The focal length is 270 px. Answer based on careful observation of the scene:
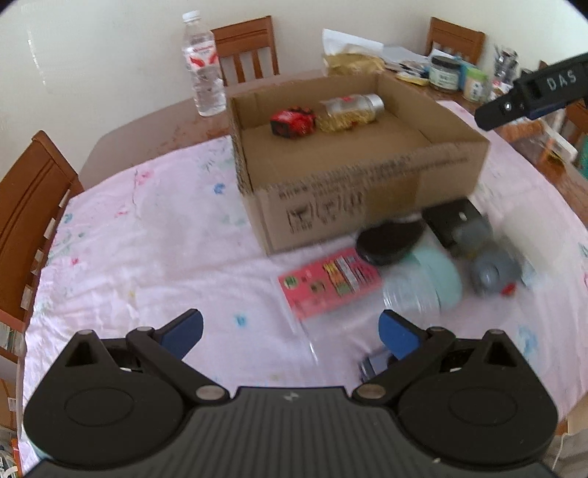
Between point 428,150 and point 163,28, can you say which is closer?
point 428,150

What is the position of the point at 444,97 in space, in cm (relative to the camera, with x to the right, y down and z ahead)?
(33.0, -32.2, 45.7)

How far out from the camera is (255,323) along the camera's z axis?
21.1cm

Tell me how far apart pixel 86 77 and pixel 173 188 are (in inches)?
45.66

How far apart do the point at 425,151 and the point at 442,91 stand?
0.451 m

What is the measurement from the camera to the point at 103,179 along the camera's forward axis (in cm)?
39.9

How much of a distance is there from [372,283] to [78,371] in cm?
20.0

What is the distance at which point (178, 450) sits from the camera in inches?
1.51

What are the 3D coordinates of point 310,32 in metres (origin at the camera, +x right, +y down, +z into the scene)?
(0.096, -1.025, 1.011)

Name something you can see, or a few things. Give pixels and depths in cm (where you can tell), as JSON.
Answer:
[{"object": "silver cap", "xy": [374, 103], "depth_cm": 33.1}, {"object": "pink packet", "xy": [329, 281], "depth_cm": 21.6}, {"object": "black block", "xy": [456, 223]}, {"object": "pale green-capped jar", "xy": [426, 287], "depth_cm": 18.9}, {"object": "water bottle", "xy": [204, 64]}, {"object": "black lid", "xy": [390, 243], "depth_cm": 21.8}]

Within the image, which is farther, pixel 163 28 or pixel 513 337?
pixel 163 28

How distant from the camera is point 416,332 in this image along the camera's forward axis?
0.323ft

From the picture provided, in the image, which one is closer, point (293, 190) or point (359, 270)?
point (293, 190)

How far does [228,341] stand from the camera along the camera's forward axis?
0.666 ft

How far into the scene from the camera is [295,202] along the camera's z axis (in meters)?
0.205

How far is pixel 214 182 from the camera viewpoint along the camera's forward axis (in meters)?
0.330

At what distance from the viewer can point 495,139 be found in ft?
1.120

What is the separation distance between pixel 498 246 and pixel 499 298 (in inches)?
2.12
